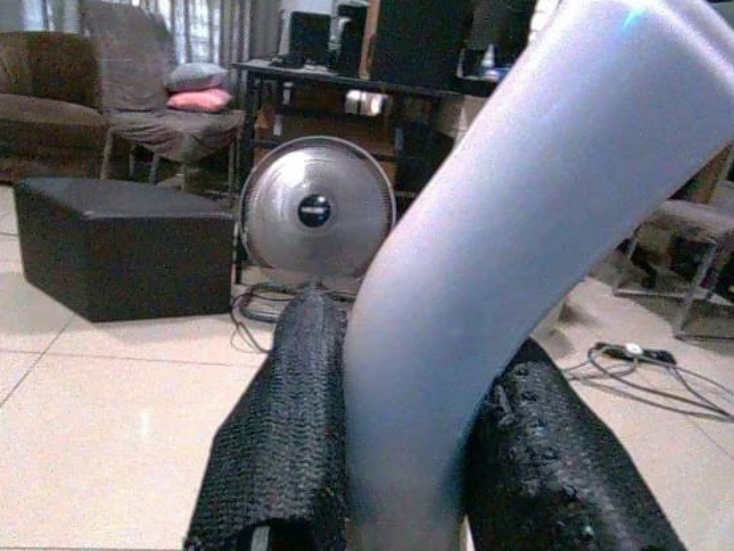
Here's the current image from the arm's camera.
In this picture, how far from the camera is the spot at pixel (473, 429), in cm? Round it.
7 cm
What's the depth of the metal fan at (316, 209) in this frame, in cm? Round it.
135 cm
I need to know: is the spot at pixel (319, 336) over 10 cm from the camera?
No
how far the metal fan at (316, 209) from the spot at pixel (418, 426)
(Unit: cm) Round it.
130 cm
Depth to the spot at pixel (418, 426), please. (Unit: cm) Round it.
7 cm
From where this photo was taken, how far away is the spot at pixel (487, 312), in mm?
64 mm
